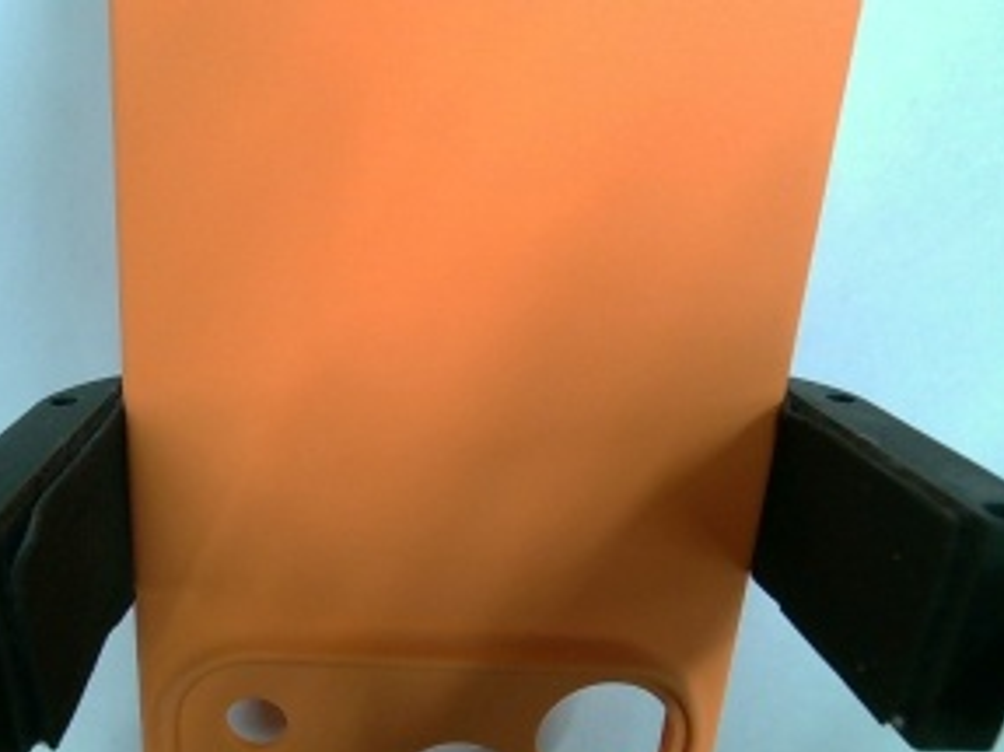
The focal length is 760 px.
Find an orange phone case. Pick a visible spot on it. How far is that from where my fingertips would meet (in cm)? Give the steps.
Where the fingertips would meet: at (462, 433), depth: about 11.2 cm
Orange phone case: at (470, 201), depth: about 7.5 cm
Ahead = object depth - fingertip depth = 7.5 - 11.2 = -3.7 cm
Right of the fingertips: about -0.2 cm
Down from the fingertips: about -2.4 cm
Distance = sqrt(ahead^2 + right^2 + down^2) = sqrt((-3.7)^2 + (-0.2)^2 + (-2.4)^2) = 4.4 cm
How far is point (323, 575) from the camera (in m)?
0.09
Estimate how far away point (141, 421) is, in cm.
8.1
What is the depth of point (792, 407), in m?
0.08
